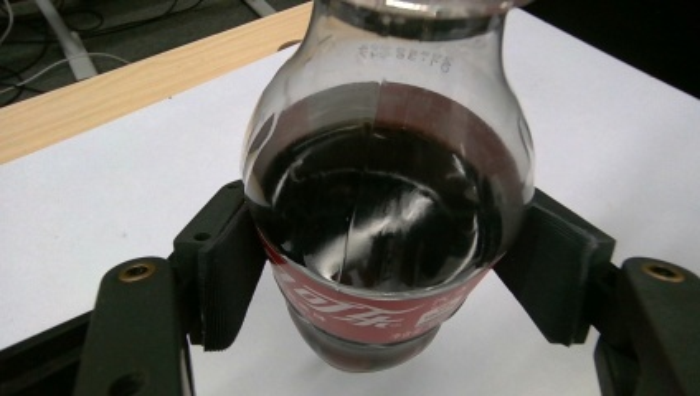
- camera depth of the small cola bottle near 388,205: 7.2 cm
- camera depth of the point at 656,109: 33.1 cm
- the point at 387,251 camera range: 7.2 cm
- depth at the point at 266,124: 7.9 cm
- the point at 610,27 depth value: 42.2 cm
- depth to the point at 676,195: 27.4 cm
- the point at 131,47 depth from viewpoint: 140.2 cm
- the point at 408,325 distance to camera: 8.4 cm
